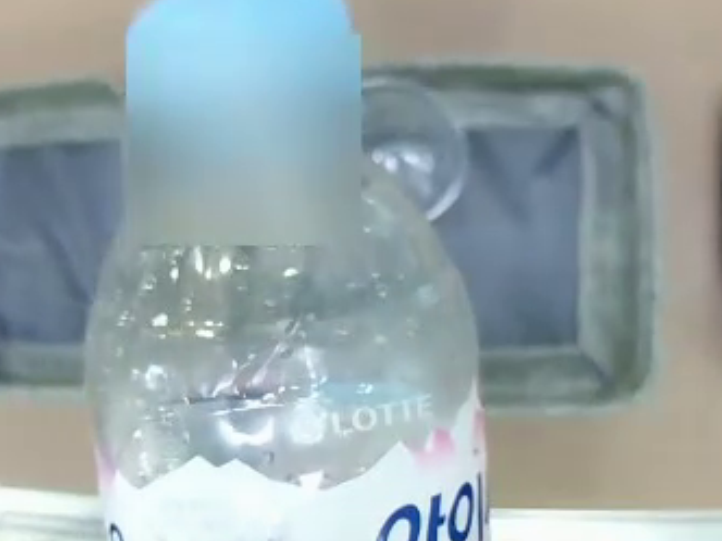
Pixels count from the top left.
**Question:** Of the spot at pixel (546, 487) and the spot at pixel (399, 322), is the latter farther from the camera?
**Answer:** No

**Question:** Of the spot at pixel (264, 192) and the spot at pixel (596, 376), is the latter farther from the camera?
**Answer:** Yes

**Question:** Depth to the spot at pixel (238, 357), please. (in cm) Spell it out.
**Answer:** Ten centimetres

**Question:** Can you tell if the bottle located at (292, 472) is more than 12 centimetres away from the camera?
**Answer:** No

